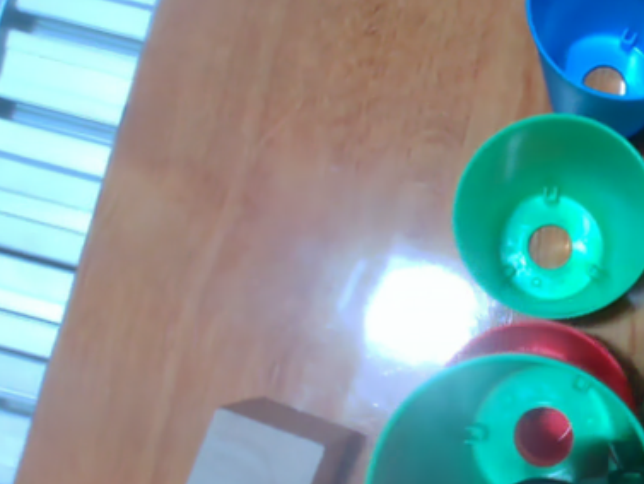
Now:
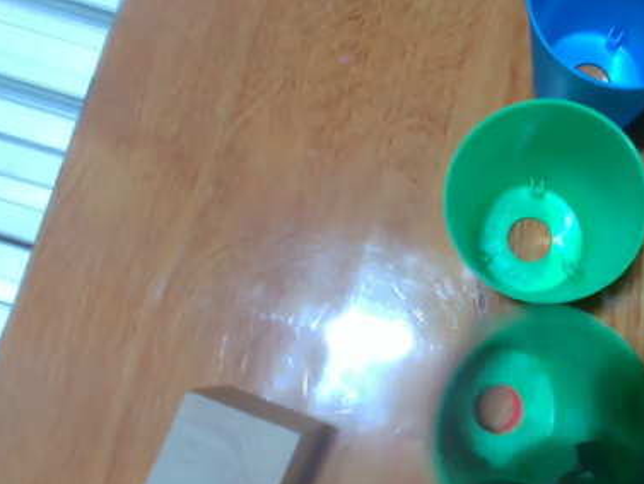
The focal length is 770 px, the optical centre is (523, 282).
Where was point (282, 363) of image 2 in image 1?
[312, 373]
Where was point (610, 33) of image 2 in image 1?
[624, 34]
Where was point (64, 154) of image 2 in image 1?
[101, 181]
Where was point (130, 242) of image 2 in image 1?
[166, 261]
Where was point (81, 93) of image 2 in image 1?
[115, 121]
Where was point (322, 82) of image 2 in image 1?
[341, 99]
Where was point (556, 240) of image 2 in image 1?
[576, 244]
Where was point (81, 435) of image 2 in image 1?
[126, 446]
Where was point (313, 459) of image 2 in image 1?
[341, 467]
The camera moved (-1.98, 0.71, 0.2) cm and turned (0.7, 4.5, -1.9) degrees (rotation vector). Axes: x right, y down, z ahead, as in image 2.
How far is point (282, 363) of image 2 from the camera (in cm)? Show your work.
Same point in image 1: (312, 373)
Lens distortion: small
Corrected for the turn = (312, 373) rotated by (-0.7, -4.5, 1.9) degrees = (242, 377)
Parallax in x = 242 - 282 = -40 px
Pixels from centre = 242 - 523 = -281 px
Depth = (focal length * move right - pixels from centre * move ahead) / parallax = (770 * (-1.98) - (-281) * 0.2) / (-40) = (-1524.6 - (-56.2)) / (-40) = -1468.4 / (-40) = 36.7 cm
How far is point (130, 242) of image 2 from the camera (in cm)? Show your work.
Same point in image 1: (166, 261)
Lens distortion: small
Corrected for the turn = (166, 261) rotated by (-0.7, -4.5, 1.9) degrees = (91, 256)
Parallax in x = 91 - 130 = -39 px
Pixels from centre = 91 - 523 = -432 px
Depth = (focal length * move right - pixels from centre * move ahead) / parallax = (770 * (-1.98) - (-432) * 0.2) / (-39) = (-1524.6 - (-86.4)) / (-39) = -1438.2 / (-39) = 36.9 cm
